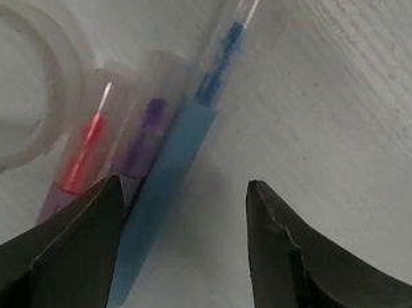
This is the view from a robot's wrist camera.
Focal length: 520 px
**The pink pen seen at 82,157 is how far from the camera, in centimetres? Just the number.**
16.6

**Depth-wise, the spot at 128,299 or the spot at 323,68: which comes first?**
spot at 323,68

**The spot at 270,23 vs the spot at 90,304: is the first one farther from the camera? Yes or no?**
Yes

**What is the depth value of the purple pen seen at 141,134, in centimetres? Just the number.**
16.4

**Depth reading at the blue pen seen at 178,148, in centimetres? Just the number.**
16.3

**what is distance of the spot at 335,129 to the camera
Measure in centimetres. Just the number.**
16.4

